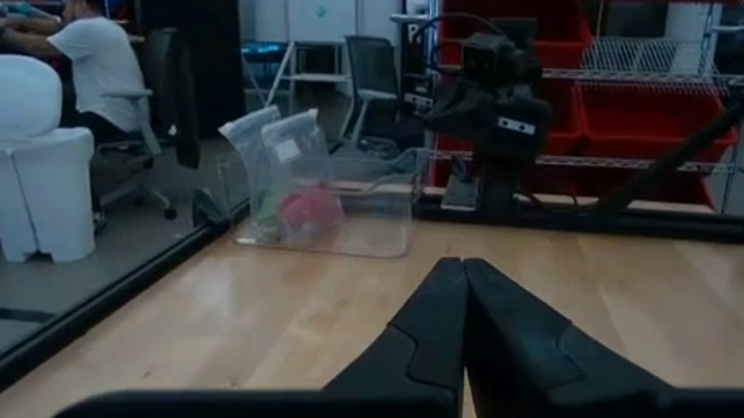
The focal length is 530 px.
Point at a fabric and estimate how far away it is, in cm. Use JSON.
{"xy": [91, 41], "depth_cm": 246.5}
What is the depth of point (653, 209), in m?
0.79
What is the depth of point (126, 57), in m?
2.60
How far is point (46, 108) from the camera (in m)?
2.11
